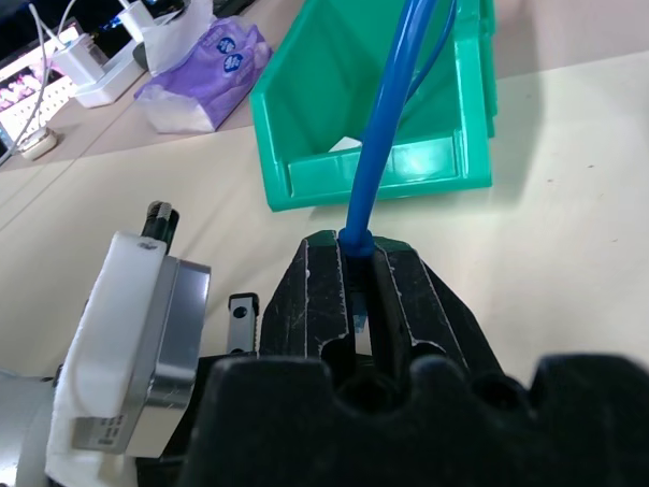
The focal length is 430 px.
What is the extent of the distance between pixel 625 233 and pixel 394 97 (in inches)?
5.67

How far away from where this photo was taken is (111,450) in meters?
0.096

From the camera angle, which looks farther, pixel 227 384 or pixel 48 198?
pixel 48 198

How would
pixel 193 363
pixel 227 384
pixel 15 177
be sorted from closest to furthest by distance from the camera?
1. pixel 227 384
2. pixel 193 363
3. pixel 15 177

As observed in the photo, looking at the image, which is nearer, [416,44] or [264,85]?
[416,44]

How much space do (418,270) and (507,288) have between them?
11.2 centimetres

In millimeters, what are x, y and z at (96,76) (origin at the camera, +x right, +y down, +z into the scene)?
(-314, -229, 576)

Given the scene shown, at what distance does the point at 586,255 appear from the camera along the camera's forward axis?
17.2 centimetres

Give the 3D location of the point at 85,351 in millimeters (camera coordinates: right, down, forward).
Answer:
(-51, 23, 91)

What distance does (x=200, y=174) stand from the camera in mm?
347

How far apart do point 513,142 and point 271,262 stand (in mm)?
147

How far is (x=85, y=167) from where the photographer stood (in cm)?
47.4

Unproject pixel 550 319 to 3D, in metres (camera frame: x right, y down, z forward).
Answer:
(0.086, 0.029, 0.162)

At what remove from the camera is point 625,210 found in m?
0.177

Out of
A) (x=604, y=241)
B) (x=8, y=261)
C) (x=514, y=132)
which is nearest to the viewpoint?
(x=604, y=241)

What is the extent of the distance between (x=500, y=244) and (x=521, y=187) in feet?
0.116

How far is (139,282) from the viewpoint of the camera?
4.17 inches

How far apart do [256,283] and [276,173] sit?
0.062m

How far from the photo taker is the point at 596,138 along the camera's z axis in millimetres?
205

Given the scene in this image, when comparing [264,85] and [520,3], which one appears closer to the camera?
[264,85]

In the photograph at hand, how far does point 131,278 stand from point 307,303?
0.051 m

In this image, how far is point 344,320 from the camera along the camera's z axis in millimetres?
72

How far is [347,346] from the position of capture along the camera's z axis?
0.229 ft
